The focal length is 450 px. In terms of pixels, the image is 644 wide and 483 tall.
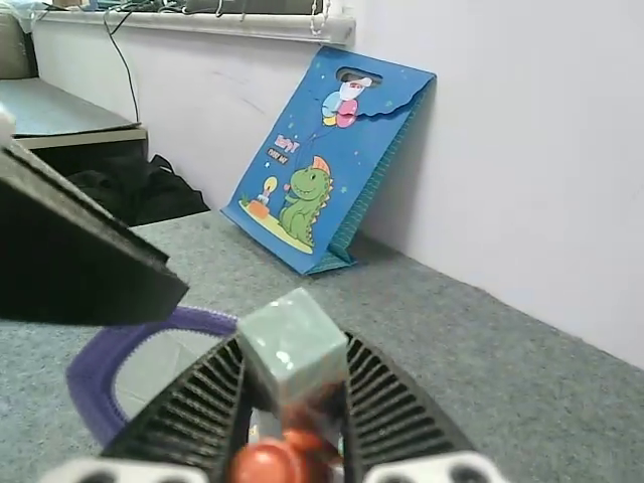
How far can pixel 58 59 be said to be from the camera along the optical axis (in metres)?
1.711

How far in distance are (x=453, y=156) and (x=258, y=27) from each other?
422 millimetres

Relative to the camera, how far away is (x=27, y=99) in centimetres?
160.3

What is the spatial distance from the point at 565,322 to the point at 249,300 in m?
0.316

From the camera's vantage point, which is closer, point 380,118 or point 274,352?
point 274,352

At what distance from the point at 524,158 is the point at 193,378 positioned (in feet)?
1.392

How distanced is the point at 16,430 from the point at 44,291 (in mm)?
267

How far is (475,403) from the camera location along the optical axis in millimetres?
357

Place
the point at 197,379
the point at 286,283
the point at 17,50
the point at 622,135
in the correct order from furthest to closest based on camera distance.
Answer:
the point at 17,50, the point at 286,283, the point at 622,135, the point at 197,379

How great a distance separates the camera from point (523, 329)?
0.449 m

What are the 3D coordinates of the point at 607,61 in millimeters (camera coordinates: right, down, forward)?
(231, -151, 380)

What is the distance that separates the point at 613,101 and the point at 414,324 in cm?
26.0

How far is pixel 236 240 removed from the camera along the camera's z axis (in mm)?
590

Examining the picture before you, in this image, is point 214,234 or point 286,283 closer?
point 286,283

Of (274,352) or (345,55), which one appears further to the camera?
(345,55)

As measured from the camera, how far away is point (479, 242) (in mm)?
501

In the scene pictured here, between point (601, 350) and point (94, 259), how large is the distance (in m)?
0.454

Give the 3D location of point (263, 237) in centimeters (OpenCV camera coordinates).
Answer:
(-8.5, -0.5, 56.4)

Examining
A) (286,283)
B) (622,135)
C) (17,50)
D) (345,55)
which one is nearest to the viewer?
(622,135)

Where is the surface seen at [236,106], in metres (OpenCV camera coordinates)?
(-0.175, -0.252, 0.840)

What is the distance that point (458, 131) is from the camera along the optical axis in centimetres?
49.3

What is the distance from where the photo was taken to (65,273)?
0.110m

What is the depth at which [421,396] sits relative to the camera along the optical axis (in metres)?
0.095
